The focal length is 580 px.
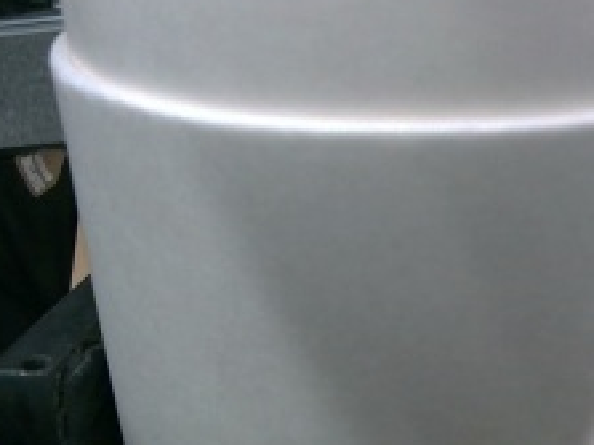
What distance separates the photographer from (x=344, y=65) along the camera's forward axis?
39 mm

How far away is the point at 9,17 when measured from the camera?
1.249 metres

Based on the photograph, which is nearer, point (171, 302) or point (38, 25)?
point (171, 302)

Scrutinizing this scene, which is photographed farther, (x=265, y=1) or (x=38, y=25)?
(x=38, y=25)

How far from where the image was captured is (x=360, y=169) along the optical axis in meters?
0.040

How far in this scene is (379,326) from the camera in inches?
1.76

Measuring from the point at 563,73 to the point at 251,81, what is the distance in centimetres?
2.1

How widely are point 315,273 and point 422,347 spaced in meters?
0.011

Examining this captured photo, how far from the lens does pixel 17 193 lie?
314 millimetres

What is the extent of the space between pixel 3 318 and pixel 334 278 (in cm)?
24.5

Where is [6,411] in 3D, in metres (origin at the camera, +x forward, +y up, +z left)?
(0.065, -0.021, 0.032)

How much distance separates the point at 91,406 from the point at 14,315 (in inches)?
8.15

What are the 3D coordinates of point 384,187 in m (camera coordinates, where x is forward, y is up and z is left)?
(0.040, 0.002, -0.006)

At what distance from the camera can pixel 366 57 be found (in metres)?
0.038

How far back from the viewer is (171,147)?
44 mm

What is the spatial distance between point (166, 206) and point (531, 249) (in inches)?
1.11

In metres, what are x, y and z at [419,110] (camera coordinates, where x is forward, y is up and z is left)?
(0.039, 0.008, -0.008)

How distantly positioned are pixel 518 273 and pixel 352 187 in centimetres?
1.4

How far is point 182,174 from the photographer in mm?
45

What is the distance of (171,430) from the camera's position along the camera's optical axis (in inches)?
2.28
